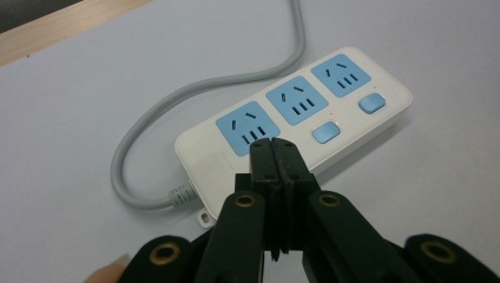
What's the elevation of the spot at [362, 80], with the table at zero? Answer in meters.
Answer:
Its height is 0.030 m.
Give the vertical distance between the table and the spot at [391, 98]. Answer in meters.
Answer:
Its height is 0.029 m.
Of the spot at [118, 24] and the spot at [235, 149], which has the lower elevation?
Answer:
The spot at [118, 24] is lower.
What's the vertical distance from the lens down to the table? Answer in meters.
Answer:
The camera is at 0.180 m.
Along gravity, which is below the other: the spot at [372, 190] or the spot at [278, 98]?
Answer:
It's the spot at [372, 190].
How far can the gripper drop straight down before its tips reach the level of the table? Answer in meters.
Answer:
I'd estimate 0.076 m.
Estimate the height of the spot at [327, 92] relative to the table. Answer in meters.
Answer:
Its height is 0.029 m.
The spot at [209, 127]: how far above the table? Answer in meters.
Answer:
It's 0.029 m up.
